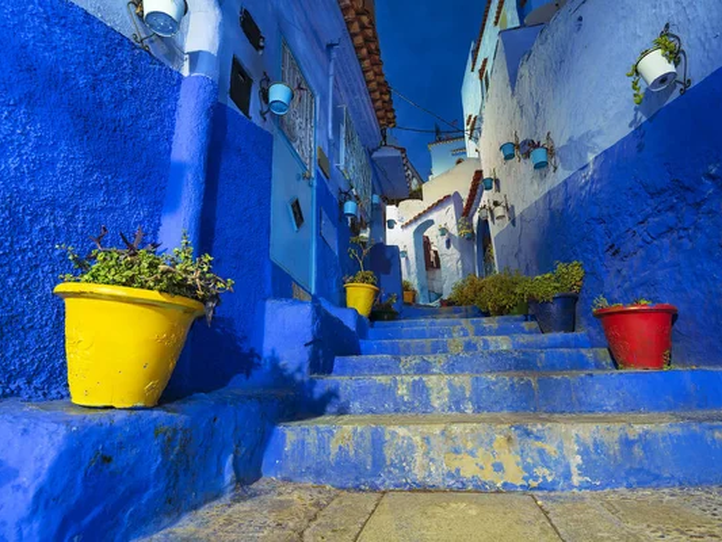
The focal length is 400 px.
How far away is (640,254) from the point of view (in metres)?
3.24

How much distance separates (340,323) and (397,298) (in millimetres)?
4685

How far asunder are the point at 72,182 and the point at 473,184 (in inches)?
403

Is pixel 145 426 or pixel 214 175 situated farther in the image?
pixel 214 175

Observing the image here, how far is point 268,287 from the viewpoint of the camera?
3226mm

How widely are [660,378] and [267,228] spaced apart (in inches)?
119

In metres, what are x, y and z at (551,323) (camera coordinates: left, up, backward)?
(-1.98, -0.54, -4.03)

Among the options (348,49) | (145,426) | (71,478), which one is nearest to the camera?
(71,478)

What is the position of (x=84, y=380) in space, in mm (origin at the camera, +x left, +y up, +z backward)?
(960, -379, -1401)

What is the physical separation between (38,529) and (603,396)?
8.92 feet

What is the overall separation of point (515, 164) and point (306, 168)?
151 inches

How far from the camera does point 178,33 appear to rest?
2.75 metres

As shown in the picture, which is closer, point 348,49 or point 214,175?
point 214,175

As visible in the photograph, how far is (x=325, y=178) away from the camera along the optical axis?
18.7 feet

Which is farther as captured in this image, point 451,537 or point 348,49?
point 348,49

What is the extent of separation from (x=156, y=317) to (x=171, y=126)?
5.35 feet

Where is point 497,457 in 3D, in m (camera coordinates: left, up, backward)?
(-0.66, -0.89, -1.87)

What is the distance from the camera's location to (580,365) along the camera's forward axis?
10.00 feet

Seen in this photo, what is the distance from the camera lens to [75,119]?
6.57ft

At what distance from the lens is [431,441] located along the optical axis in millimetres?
1939

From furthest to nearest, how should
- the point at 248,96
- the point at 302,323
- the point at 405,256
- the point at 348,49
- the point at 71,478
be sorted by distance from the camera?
1. the point at 405,256
2. the point at 348,49
3. the point at 248,96
4. the point at 302,323
5. the point at 71,478

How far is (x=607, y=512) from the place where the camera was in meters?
1.51

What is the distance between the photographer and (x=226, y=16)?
314 centimetres
